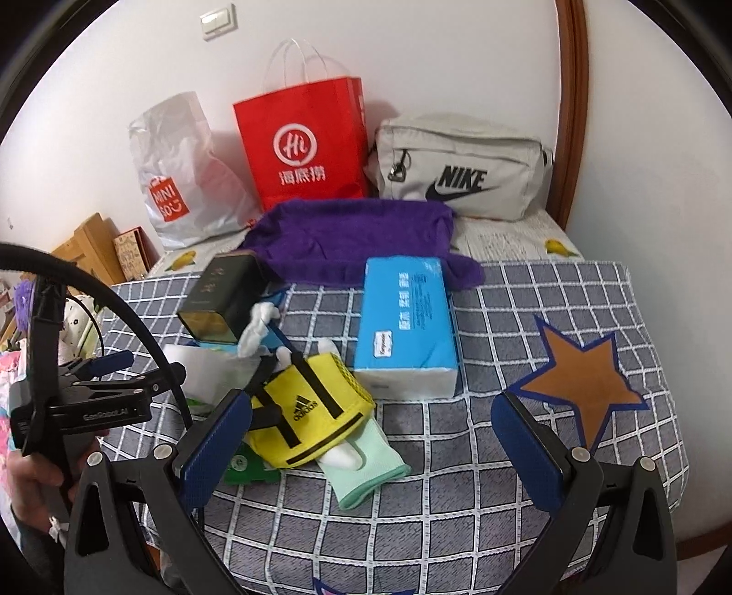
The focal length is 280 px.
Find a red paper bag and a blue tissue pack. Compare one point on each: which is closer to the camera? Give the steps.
Red paper bag: pixel (303, 135), depth: about 43.1 cm
Blue tissue pack: pixel (405, 350), depth: about 23.5 cm
Comparison: 23.5 < 43.1
Closer to the camera: blue tissue pack
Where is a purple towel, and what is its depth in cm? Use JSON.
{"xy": [319, 242], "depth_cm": 46.4}
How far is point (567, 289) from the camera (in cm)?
33.2
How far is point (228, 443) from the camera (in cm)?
8.3
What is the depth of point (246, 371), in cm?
28.9
